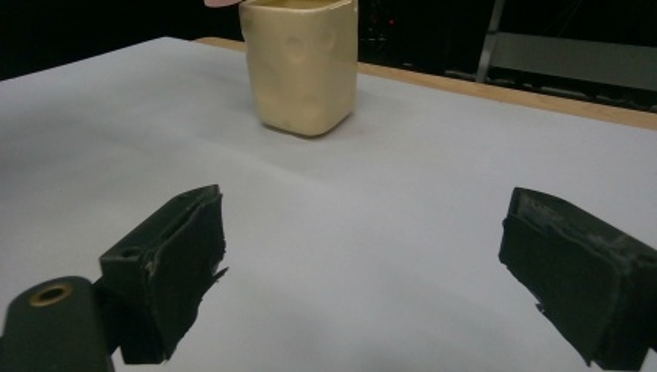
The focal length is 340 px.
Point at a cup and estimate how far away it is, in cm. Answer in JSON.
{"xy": [299, 33], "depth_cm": 25.4}
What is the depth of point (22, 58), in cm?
62.8
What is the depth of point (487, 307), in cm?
17.4
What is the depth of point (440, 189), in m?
0.252
